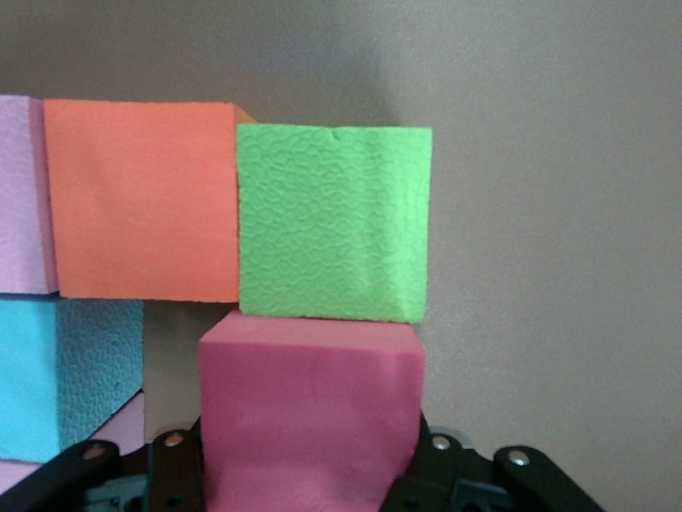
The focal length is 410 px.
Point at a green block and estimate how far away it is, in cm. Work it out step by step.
Location: (335, 197)
Opposite edges: (329, 316), (335, 128)
Span in pixels = sqrt((335 - 329)^2 + (316 - 128)^2) = 188 px
True span ≈ 5.8 cm
Depth = focal length * true span / span in pixels = 410 * 5.8 / 188 = 12.6 cm
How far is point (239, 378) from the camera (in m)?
0.112
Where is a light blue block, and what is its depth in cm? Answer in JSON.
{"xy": [69, 351], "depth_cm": 14.2}
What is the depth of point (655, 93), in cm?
17.3
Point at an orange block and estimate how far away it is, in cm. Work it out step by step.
Location: (143, 173)
Opposite edges: (144, 297), (148, 103)
Span in pixels = sqrt((148 - 144)^2 + (297 - 103)^2) = 194 px
True span ≈ 5.9 cm
Depth = focal length * true span / span in pixels = 410 * 5.9 / 194 = 12.5 cm
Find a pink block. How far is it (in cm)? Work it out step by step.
Location: (311, 402)
Opposite edges: (203, 411), (419, 411)
Span in pixels = 419 - 203 = 216 px
True span ≈ 6.0 cm
Depth = focal length * true span / span in pixels = 410 * 6.0 / 216 = 11.4 cm
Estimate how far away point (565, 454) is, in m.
0.200
